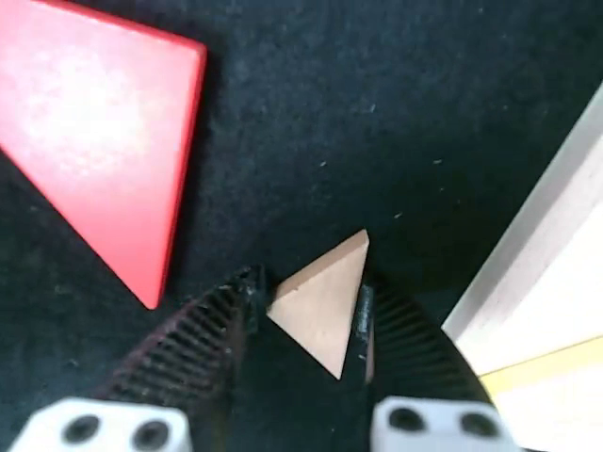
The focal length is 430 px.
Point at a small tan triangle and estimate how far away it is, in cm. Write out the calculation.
Location: (320, 306)
Endpoints: (277, 288), (355, 305)
Size in pixels = sqrt((355 - 277)**2 + (305 - 288)**2) = 80 px
Physical size ~ 2.2 cm
Distance = focal length * physical size / size in pixels = 430 * 2.2 / 80 = 11.8 cm
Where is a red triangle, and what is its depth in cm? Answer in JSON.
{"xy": [93, 121], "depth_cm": 9.3}
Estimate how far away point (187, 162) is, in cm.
10.4
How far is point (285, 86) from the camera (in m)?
0.095
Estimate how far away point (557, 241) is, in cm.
11.1
